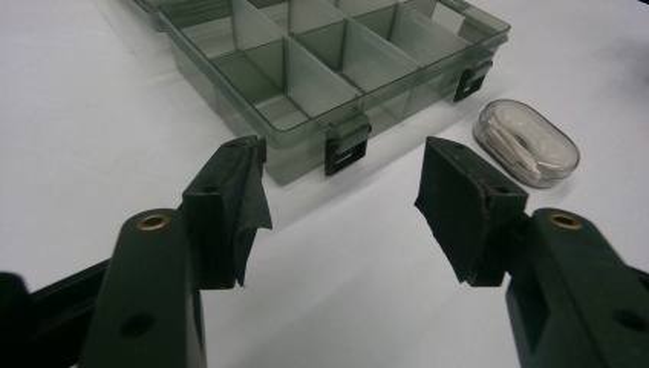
From the camera's point of view, is pixel (285, 216) more than 83 millimetres away? Write 1 for yes and 0 for no.
1
Which is the closer of the two, pixel (6, 95) or pixel (570, 115)?
pixel (6, 95)
Give the 3D distance separating pixel (613, 169) and pixel (285, 216).
219 millimetres
Give me the depth of pixel (136, 52).
232 millimetres
Is pixel (455, 247) nearer the camera than pixel (613, 169) is? Write 1 for yes and 0 for no.
1
